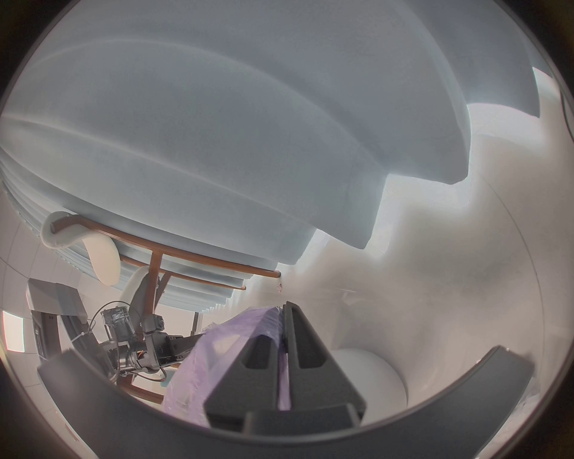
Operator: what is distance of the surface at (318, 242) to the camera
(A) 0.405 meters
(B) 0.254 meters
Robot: (A) 0.405 meters
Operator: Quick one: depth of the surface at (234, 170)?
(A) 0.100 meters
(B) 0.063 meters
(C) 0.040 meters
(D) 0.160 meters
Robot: (D) 0.160 meters
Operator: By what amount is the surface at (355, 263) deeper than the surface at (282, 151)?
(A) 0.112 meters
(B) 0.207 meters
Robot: (A) 0.112 meters
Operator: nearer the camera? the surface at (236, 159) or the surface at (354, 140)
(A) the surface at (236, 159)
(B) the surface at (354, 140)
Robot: (A) the surface at (236, 159)
